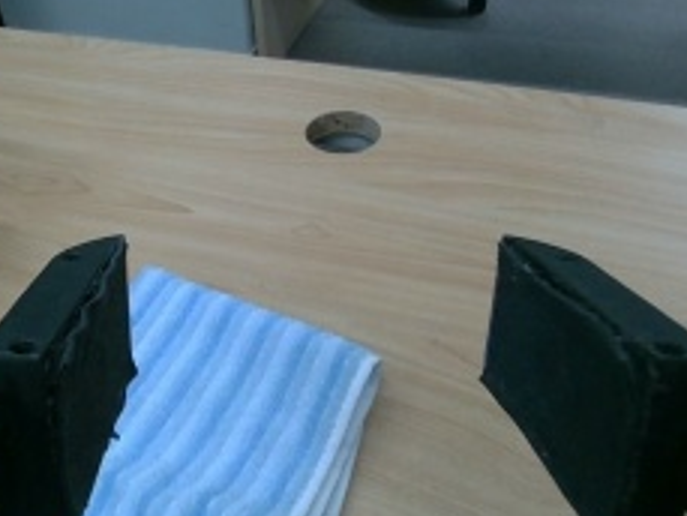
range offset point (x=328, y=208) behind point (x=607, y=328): 0.30 meters
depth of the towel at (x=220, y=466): 0.25 meters
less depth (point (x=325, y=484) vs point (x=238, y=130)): point (x=325, y=484)
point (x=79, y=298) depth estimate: 0.08 meters
